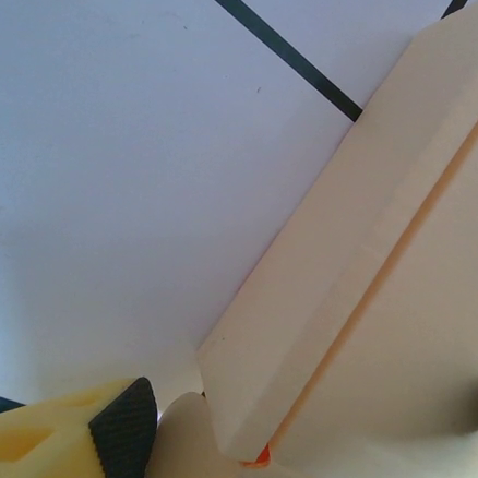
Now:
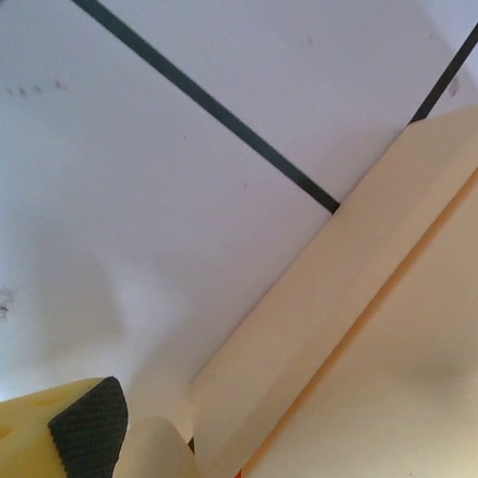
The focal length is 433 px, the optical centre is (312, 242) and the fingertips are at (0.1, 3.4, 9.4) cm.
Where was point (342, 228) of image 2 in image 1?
[367, 138]
